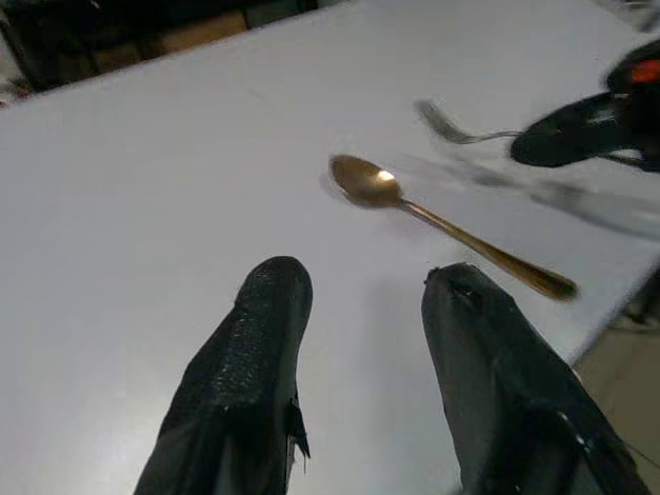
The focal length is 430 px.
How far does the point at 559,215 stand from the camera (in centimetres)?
26.9

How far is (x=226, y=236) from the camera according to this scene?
295 mm

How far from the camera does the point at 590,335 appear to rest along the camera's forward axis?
0.210 metres

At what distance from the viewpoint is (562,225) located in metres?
0.261

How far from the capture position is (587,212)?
268 millimetres

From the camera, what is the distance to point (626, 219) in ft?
0.853

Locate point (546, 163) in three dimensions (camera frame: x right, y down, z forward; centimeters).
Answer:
(13.3, -5.1, 26.2)

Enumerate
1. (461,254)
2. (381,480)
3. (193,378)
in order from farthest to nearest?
(461,254), (381,480), (193,378)

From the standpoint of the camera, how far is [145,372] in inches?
8.67

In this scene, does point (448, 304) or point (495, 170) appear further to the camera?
point (495, 170)

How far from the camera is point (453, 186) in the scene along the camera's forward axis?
0.999 ft

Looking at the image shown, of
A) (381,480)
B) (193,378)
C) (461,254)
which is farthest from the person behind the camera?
(461,254)

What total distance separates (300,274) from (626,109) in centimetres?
21.5

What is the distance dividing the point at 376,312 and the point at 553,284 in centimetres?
9.6

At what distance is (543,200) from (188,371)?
0.899 feet

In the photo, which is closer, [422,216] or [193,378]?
[193,378]

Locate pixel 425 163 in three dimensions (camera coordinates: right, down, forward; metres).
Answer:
(0.073, -0.064, 0.330)

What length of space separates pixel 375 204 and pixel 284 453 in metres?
0.243

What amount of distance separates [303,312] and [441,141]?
0.300m

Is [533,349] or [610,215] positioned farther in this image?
[610,215]

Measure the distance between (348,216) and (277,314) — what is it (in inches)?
8.93

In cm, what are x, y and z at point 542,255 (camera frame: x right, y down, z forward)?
(12.2, 0.5, 24.5)

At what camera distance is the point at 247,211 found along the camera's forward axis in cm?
31.3
